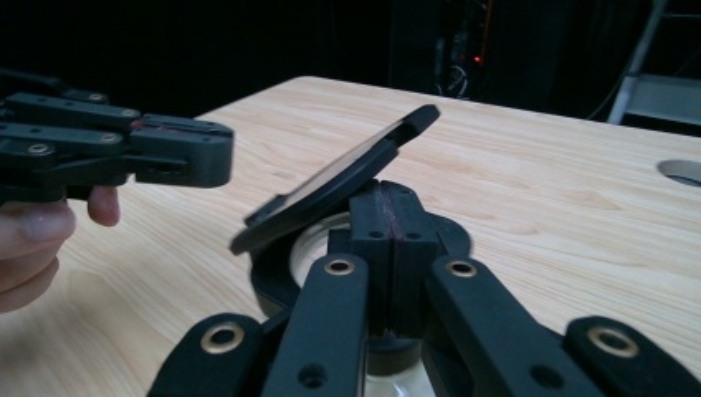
Give the depth of the point at (71, 123) relative to the camera.
Answer:
15.7 centimetres.
I need to know: is the point at (217, 17) over 47 centimetres from the camera?
Answer:
Yes.
Estimate the distance from the camera to the point at (450, 161).
Answer:
The point at (450, 161) sits about 36.0 centimetres away.
Could you work out the distance between the point at (71, 123) and the point at (217, 17)?
Answer:
Close to 120.2 centimetres.
What's the depth of the point at (95, 262) in this frame?
Answer:
27.3 centimetres.
